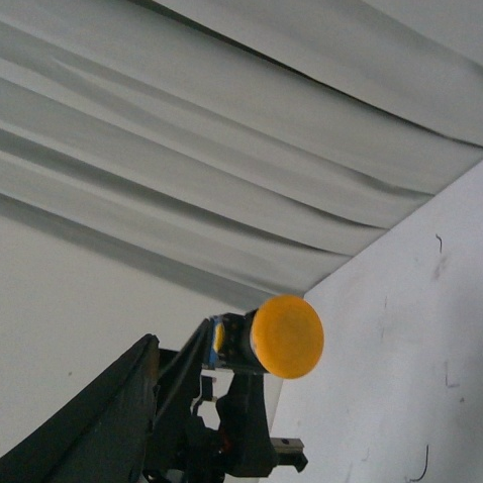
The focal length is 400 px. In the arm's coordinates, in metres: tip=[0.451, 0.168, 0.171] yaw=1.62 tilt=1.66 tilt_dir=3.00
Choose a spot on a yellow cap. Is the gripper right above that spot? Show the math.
Yellow cap: at (286, 336)
Spot straight below the gripper: right of the picture
Error right in the picture ≈ -0.046 m
Error up in the picture ≈ 0.082 m
Picture right, in the arm's axes = (cos(yaw), sin(yaw)) = (cos(1.62), sin(1.62)) = (-0.049, 0.999)
Picture up, in the arm's axes = (-sin(yaw), cos(yaw)) = (-0.999, -0.049)
Move = error right * picture right + error up * picture up = -0.046 * (-0.049, 0.999) + 0.082 * (-0.999, -0.049) = (-0.080, -0.050) m
Goal = tip + move = (0.451, 0.168) + (-0.080, -0.050) = (0.371, 0.118) m
Length of the move = sqrt((-0.080)^2 + (-0.050)^2) = 0.094 m
Lined up (within 0.02 m)? 0.094 >= 0.02, so no
